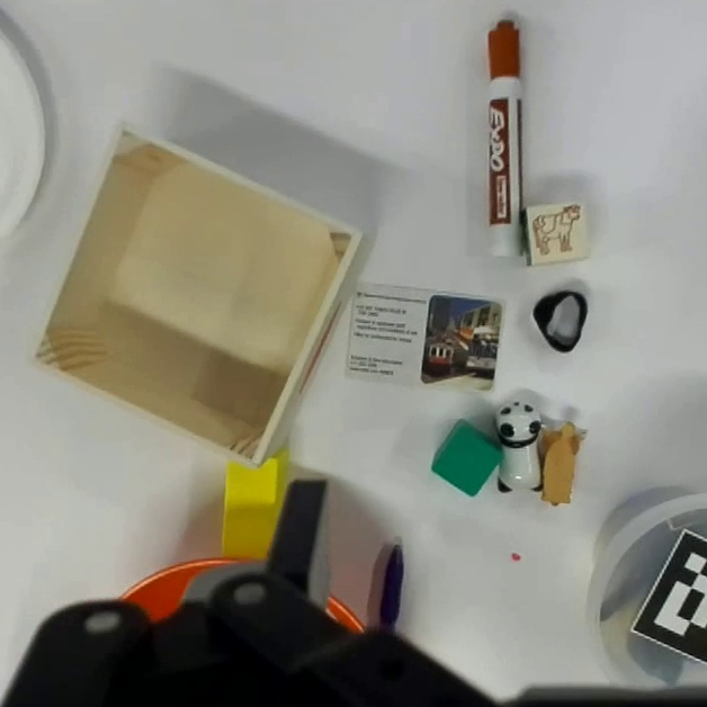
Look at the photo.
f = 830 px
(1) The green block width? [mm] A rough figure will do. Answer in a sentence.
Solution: The green block has a width of 32 millimeters.
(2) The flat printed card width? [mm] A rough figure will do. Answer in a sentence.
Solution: The flat printed card has a width of 51 millimeters.
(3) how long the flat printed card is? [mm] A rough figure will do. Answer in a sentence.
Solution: From one end to the other, the flat printed card is roughly 85 millimeters.
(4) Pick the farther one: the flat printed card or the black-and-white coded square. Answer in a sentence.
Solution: When the flat printed card and the black-and-white coded square are compared by camera distance, the farther is the flat printed card.
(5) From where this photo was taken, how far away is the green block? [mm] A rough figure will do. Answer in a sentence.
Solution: The green block sits 457 millimeters from the camera.
